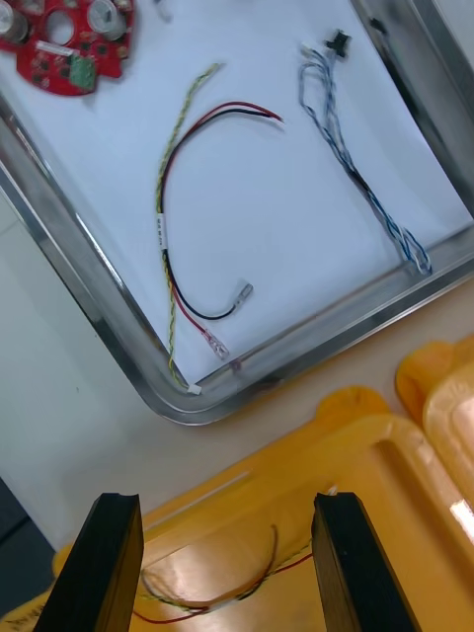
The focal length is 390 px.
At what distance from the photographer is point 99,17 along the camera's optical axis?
21.8 centimetres

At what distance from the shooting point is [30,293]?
0.920 feet

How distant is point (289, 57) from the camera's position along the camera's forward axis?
0.770ft

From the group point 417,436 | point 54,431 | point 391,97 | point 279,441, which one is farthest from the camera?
point 54,431

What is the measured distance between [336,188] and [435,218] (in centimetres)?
6.5

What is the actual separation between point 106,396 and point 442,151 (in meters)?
0.278

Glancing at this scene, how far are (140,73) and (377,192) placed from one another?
16.7 cm

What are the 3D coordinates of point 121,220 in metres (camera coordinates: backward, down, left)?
(-0.262, -0.064, 0.072)

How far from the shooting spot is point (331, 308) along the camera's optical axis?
257mm

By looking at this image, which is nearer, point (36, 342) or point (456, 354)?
point (456, 354)

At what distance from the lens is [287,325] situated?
0.865 ft

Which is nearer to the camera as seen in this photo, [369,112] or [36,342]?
[369,112]

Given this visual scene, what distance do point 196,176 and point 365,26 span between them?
132 millimetres

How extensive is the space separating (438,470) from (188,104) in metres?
0.259

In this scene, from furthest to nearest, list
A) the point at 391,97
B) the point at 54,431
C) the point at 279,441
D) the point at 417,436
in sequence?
the point at 54,431, the point at 279,441, the point at 391,97, the point at 417,436

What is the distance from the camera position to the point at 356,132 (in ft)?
0.784

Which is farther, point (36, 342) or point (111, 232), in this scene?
point (36, 342)

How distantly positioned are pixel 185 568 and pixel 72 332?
205 millimetres

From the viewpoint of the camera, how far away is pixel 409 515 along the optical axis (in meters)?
0.281

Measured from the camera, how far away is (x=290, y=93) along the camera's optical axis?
23.8 centimetres

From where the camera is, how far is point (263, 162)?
0.811ft

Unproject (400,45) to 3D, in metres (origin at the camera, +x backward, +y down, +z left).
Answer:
(-0.216, -0.151, -0.096)

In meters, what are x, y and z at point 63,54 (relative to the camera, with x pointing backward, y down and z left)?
(-0.241, -0.163, 0.103)
